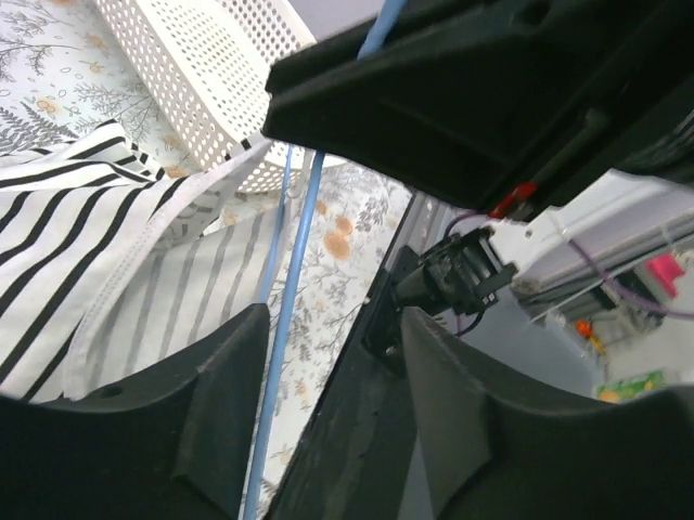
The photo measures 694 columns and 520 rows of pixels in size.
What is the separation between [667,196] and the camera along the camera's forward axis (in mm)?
621

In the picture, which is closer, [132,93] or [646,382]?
[132,93]

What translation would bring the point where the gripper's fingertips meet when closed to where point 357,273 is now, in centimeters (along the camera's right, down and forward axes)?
(2.5, -0.6, 37.8)

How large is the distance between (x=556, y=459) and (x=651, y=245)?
0.749 m

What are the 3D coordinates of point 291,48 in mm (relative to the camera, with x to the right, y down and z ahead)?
(-64, -293, 573)

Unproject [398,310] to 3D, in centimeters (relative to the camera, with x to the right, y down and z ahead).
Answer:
(7.4, 5.8, 52.8)

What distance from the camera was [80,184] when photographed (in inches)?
12.58

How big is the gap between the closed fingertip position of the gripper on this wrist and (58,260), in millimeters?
228

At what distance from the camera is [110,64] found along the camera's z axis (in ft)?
1.438

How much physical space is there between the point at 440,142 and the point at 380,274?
0.414 meters

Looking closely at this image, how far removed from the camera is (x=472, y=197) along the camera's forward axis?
155 millimetres

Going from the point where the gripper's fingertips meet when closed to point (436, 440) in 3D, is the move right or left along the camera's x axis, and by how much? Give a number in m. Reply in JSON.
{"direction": "right", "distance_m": 0.024}

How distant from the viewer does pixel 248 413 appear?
118mm

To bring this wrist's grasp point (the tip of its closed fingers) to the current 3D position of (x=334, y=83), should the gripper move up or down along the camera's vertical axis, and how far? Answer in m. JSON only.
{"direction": "up", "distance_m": 0.072}

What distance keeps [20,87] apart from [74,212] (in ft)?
0.513

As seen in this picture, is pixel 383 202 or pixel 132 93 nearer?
pixel 132 93

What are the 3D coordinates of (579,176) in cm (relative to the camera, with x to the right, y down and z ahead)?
(7.7, -2.8, 13.5)

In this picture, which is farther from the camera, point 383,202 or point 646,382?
point 646,382

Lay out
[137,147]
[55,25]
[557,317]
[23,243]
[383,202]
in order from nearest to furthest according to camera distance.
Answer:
[23,243]
[137,147]
[55,25]
[383,202]
[557,317]

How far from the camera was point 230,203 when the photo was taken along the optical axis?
1.476 feet

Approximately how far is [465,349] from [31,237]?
11.88 inches

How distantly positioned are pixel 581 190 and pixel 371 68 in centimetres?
8.0

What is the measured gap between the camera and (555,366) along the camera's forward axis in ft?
2.427

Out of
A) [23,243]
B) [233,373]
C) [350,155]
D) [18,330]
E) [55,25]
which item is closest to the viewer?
[233,373]

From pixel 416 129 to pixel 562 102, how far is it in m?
0.043

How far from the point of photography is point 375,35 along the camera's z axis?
0.129 meters

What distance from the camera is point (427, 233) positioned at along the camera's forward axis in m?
0.683
